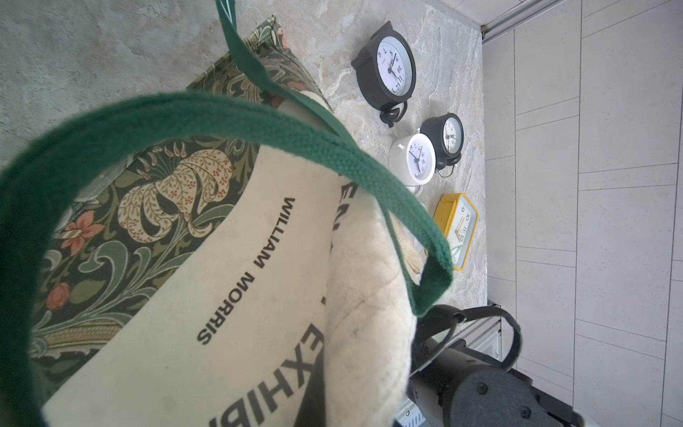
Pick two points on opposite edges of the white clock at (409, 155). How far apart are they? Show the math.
Real size ≈ 9.5 cm
Endpoints: (397, 140), (430, 179)
Apparent size = √((430 - 397)² + (179 - 140)²) = 51 px
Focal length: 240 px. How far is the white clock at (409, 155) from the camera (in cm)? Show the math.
Distance = focal length × real size / apparent size = 240 × 9.5 / 51 = 44.7 cm
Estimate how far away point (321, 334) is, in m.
0.079
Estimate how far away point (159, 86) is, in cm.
25.1
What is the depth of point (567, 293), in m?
0.573
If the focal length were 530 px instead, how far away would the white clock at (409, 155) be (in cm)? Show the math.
Distance = focal length × real size / apparent size = 530 × 9.5 / 51 = 98.7 cm
